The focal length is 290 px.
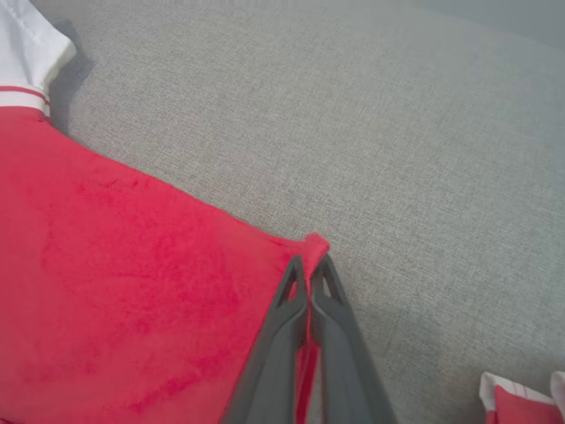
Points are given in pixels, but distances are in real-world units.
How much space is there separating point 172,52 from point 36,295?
0.207m

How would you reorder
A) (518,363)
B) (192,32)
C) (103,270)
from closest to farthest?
(518,363), (103,270), (192,32)

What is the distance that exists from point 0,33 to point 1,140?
74 mm

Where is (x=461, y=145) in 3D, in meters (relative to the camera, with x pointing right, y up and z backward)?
(0.110, 0.041, -0.173)

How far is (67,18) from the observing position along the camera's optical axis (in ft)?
0.996

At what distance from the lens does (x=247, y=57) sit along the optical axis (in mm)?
238

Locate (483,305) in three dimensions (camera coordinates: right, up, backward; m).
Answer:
(0.104, -0.048, -0.138)

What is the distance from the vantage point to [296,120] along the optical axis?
202 mm

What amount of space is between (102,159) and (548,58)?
1.040 feet

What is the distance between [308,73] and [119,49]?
0.176 metres

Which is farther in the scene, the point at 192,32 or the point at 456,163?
the point at 192,32

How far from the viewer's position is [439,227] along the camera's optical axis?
0.156m

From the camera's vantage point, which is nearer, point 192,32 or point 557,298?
point 557,298

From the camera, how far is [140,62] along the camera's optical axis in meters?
0.261

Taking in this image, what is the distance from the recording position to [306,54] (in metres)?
0.227

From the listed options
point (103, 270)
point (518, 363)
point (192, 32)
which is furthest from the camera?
point (192, 32)

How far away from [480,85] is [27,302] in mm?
313

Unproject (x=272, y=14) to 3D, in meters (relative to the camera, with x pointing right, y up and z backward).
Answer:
(-0.008, 0.165, -0.255)

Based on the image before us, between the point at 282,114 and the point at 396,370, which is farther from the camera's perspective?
the point at 282,114

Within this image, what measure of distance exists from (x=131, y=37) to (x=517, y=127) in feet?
1.037

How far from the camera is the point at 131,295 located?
16.8 cm

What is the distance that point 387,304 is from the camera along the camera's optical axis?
0.482ft

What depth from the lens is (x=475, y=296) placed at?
0.459 ft
